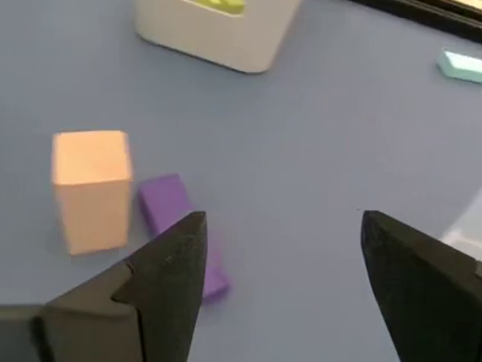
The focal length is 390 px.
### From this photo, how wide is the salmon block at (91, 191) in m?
Something like 0.031 meters.

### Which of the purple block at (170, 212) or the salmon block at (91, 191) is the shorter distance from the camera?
It's the salmon block.

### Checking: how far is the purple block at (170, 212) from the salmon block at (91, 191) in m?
Around 0.054 meters.

